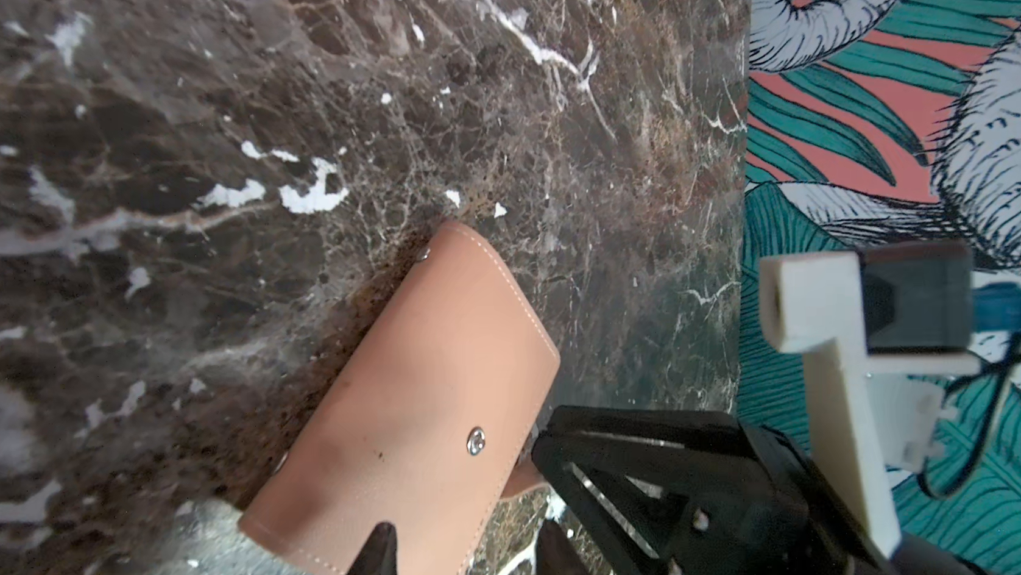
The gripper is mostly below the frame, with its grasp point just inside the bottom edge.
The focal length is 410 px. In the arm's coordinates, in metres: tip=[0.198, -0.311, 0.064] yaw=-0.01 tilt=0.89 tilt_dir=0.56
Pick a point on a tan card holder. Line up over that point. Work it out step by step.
Tan card holder: at (448, 375)
Where the gripper would land: (378, 499)
Gap right in the picture ≈ 0.026 m
Gap up in the picture ≈ 0.030 m
Picture right, in the arm's axes = (cos(yaw), sin(yaw)) = (cos(-0.01), sin(-0.01)) = (1.000, -0.010)
Picture up, in the arm's axes = (-sin(yaw), cos(yaw)) = (0.010, 1.000)
Move = gap right * picture right + gap up * picture up = 0.026 * (1.000, -0.010) + 0.030 * (0.010, 1.000) = (0.026, 0.030) m
Target = tip + move = (0.198, -0.311) + (0.026, 0.030) = (0.224, -0.281) m
Distance to move = sqrt(0.026^2 + 0.030^2) = 0.040 m
Lined up before moving (within 0.02 m)? 0.040 >= 0.02, so no
